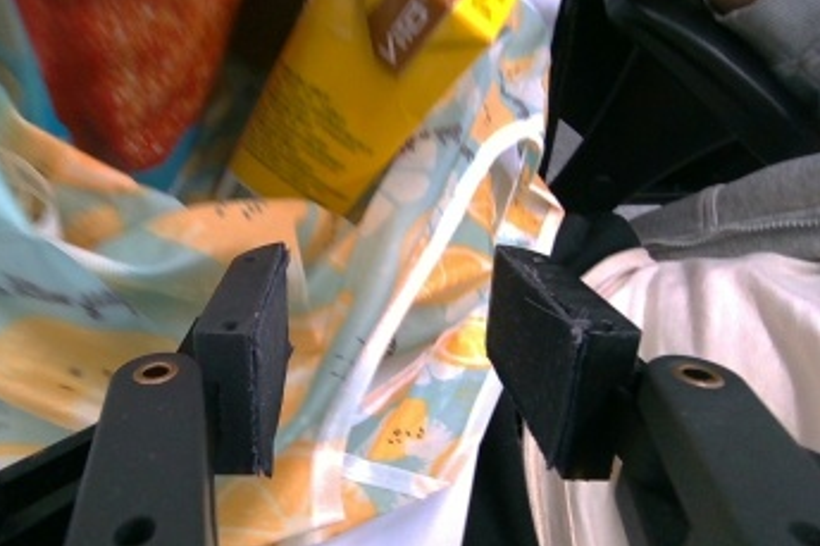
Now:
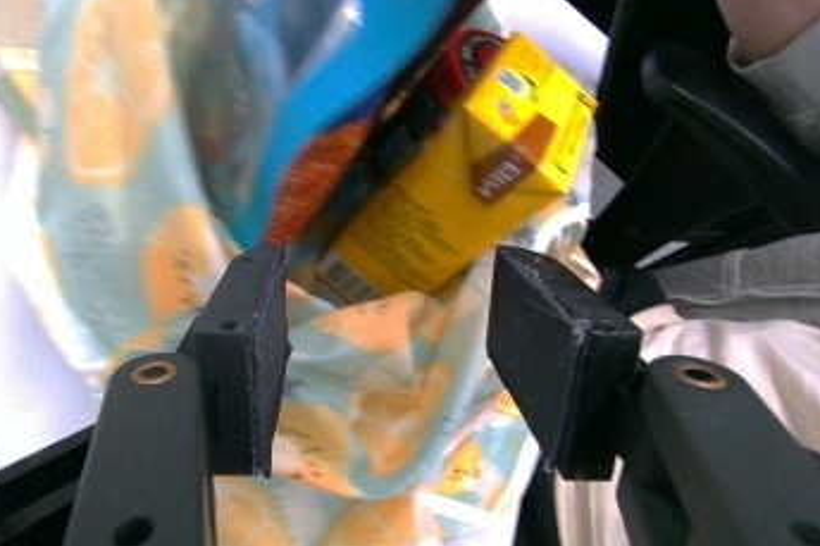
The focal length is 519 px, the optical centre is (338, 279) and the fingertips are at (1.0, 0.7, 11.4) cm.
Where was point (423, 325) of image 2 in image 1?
[330, 250]
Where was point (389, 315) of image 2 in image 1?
[262, 222]
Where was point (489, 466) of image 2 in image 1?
[436, 424]
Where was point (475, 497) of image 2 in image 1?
[418, 462]
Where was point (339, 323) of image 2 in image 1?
[186, 226]
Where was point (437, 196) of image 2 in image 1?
[332, 71]
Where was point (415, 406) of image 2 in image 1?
[320, 350]
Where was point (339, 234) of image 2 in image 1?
[235, 150]
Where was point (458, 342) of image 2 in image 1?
[363, 262]
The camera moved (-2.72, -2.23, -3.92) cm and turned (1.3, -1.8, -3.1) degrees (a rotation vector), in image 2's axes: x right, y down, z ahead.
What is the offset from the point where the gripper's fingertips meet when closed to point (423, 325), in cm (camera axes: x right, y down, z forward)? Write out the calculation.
Same point in image 1: (330, 250)
Lens distortion: small
Corrected for the turn = (330, 250) rotated by (-1.3, 1.8, 3.1) degrees = (348, 262)
Disparity in x = 348 - 423 = -75 px
Pixels from centre = 348 - 338 = 10 px
Depth = (focal length * move right - pixels from centre * move ahead) / disparity = (519 * (-2.72) - 10 * (-3.92)) / (-75) = (-1411.68 - (-39.2)) / (-75) = -1372.48 / (-75) = 18.3 cm
Right of the camera = (x - centre x) * depth / focal length = (423 - 338) * 18.3 / 519 = 3.0 cm
Down from the camera = (y - centre y) * depth / focal length = (325 - 279) * 18.3 / 519 = 1.6 cm
Offset = (right, down, depth) - fingertips = (3.0, 1.6, 18.3) - (1.0, 0.7, 11.4) = (2.0, 0.9, 6.9) cm
Is that point where the fingertips would close? no
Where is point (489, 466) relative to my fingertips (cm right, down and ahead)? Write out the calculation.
Same point in image 1: (436, 424)
Lens distortion: small
Corrected for the turn = (436, 424) rotated by (-1.3, 1.8, 3.1) degrees = (445, 443)
Disparity in x = 445 - 489 = -44 px
Pixels from centre = 445 - 338 = 107 px
Depth = (focal length * move right - pixels from centre * move ahead) / disparity = (519 * (-2.72) - 107 * (-3.92)) / (-44) = (-1411.68 - (-419.44)) / (-44) = -992.24 / (-44) = 22.6 cm
Right of the camera = (x - centre x) * depth / focal length = (489 - 338) * 22.6 / 519 = 6.6 cm
Down from the camera = (y - centre y) * depth / focal length = (466 - 279) * 22.6 / 519 = 8.1 cm
Offset = (right, down, depth) - fingertips = (6.6, 8.1, 22.6) - (1.0, 0.7, 11.4) = (5.6, 7.4, 11.2) cm
Is that point where the fingertips would close? no
